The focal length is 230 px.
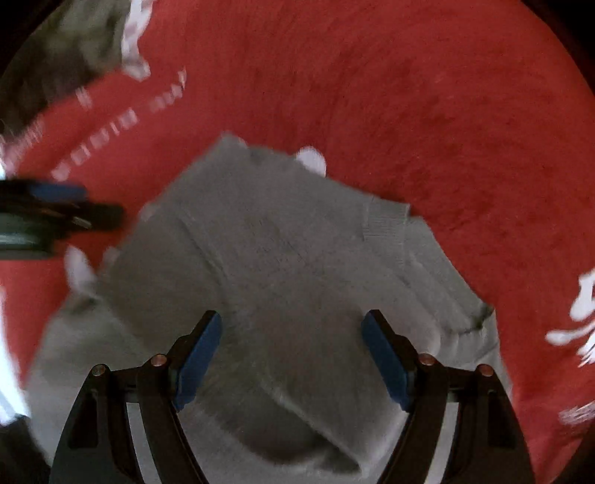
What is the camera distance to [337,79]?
132 mm

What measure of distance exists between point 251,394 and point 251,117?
24.5cm

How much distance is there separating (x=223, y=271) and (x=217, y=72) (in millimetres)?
227

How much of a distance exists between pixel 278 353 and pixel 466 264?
6.68 inches

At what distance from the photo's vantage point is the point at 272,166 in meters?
0.188

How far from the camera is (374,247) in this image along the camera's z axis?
161 mm

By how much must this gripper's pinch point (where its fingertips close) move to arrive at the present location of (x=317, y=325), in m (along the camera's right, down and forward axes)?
(0.014, 0.010, 0.010)

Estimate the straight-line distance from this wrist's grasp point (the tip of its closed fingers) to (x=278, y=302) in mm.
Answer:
20

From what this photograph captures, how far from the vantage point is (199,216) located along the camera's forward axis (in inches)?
6.43

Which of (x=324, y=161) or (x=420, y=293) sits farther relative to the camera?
(x=324, y=161)

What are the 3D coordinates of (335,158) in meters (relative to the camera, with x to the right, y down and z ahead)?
(0.038, -0.082, 0.186)

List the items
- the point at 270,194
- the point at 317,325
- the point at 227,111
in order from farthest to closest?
the point at 227,111 → the point at 270,194 → the point at 317,325

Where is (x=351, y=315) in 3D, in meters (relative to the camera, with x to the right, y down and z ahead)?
(0.039, 0.041, 0.143)

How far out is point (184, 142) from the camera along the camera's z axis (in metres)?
0.209

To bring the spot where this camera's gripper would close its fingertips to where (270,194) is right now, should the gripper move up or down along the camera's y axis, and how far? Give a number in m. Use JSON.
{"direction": "up", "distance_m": 0.082}

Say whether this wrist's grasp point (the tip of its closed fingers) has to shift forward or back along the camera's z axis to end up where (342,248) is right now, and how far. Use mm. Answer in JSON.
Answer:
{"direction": "forward", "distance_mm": 35}

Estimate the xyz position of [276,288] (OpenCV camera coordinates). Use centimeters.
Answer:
(-1.1, 2.4, 15.0)

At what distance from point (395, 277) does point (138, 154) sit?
282mm

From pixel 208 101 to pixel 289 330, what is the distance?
0.910ft

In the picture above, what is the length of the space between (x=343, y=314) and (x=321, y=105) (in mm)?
160

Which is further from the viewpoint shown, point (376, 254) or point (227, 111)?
point (227, 111)

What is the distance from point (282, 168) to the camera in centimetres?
18.8

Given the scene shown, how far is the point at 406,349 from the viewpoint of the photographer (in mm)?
81

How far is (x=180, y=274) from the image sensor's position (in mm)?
149

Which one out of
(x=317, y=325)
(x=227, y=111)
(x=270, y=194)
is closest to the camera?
(x=317, y=325)

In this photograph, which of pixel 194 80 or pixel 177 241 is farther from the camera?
pixel 194 80

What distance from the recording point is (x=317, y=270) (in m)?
0.157
